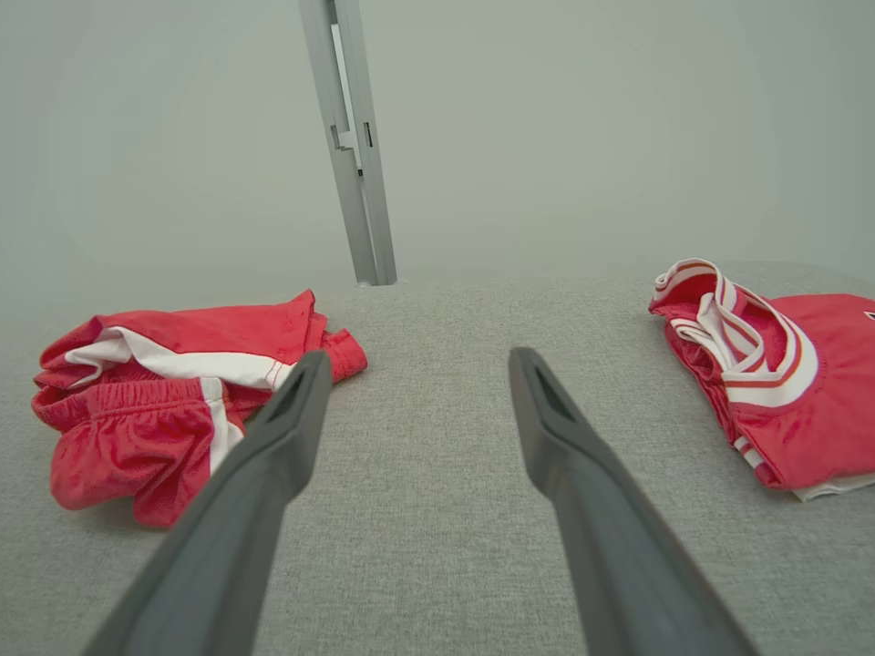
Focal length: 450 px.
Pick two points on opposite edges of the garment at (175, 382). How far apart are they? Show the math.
Actual span ~ 18.0 cm
Edges: (50, 483), (271, 305)
Span in pixels = sqrt((271 - 50)**2 + (483 - 305)**2) = 284 px
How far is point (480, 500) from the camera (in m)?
0.23
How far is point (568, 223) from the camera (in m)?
0.71
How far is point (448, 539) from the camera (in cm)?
21.2
